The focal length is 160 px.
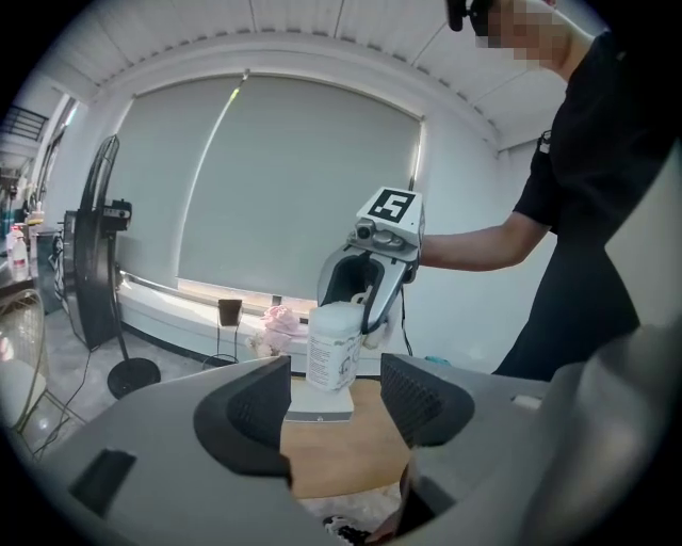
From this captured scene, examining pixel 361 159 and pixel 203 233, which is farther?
pixel 361 159

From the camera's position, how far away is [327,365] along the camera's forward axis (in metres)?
0.14

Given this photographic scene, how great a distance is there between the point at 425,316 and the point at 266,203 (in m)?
1.55

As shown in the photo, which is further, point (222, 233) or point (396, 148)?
point (396, 148)

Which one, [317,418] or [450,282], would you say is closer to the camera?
[317,418]

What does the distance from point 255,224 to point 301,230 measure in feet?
1.15

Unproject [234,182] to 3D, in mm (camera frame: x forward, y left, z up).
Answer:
(1009, 805, 694)

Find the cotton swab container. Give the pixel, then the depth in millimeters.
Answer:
(333,348), 141 millimeters

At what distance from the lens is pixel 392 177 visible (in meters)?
1.27

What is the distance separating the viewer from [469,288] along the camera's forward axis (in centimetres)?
131.3

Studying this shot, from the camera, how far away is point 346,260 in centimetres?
22.5

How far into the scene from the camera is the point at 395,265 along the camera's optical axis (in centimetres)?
19.6

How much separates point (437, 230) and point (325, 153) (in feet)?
3.57

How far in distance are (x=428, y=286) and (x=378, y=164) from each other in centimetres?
111.3

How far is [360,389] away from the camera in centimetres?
67.1

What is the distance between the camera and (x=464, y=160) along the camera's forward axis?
1.12 metres

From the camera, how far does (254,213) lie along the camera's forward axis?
3.556 feet

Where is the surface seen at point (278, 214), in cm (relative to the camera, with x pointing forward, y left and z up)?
(112.8, 46.4, 44.1)
